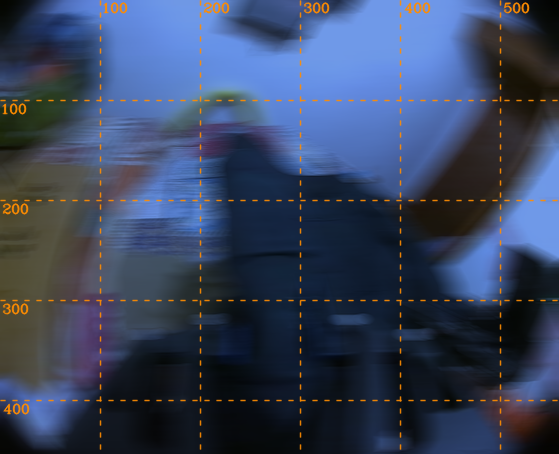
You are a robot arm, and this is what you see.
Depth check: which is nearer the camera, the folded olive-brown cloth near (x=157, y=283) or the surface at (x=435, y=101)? folded olive-brown cloth near (x=157, y=283)
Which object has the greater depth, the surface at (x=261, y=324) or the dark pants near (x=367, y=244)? dark pants near (x=367, y=244)
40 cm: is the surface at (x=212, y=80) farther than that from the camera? Yep
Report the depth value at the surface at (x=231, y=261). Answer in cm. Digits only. 9.0
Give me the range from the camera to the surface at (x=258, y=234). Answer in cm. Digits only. 9.6
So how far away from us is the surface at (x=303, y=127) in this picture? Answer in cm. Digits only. 137.2
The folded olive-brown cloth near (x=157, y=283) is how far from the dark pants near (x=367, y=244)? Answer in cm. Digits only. 25.1
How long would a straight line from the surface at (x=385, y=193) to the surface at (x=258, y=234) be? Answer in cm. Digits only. 237.2
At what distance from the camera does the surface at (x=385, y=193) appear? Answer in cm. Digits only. 214.2
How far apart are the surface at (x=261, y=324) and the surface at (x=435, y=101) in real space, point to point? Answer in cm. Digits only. 217.8
